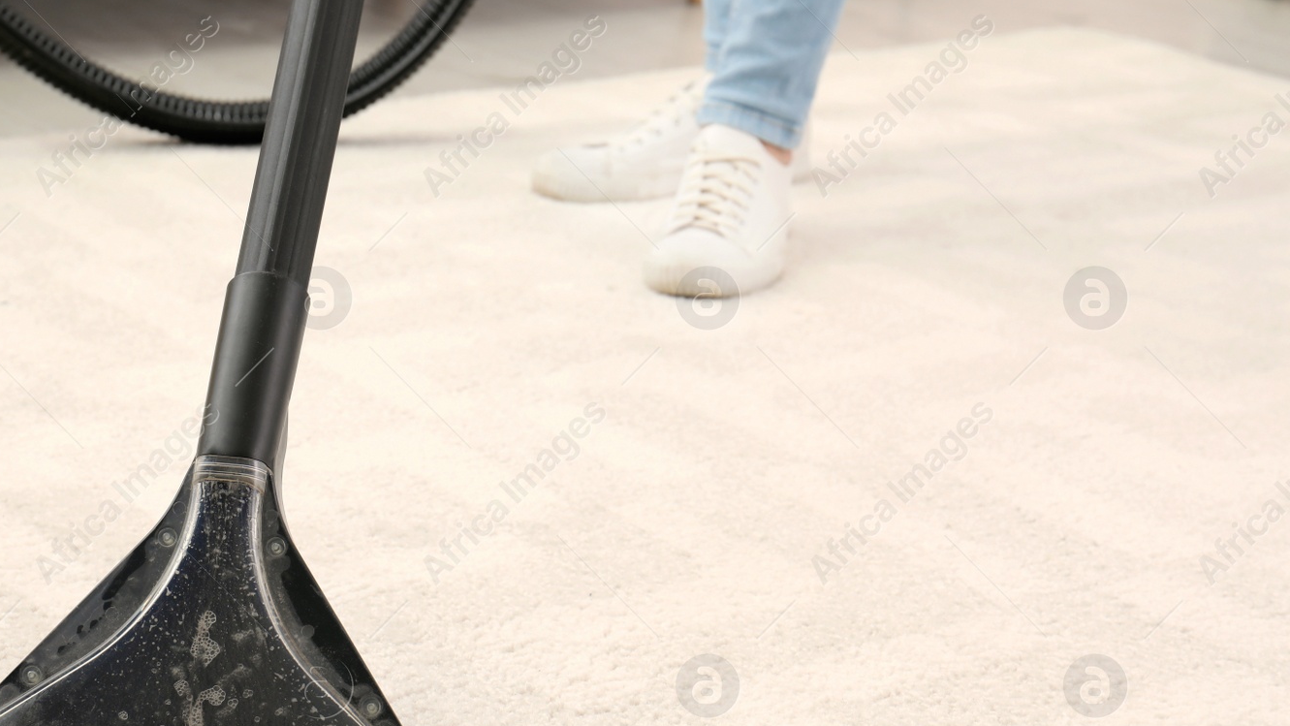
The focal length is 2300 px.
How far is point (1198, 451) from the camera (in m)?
1.485
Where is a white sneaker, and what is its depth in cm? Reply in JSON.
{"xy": [639, 157], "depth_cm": 193.0}
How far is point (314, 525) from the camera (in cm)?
135.6
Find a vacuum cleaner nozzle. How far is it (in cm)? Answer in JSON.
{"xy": [204, 657], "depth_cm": 116.5}
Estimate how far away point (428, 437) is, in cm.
146.1
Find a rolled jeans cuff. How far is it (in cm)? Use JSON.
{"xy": [751, 122], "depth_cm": 179.3}
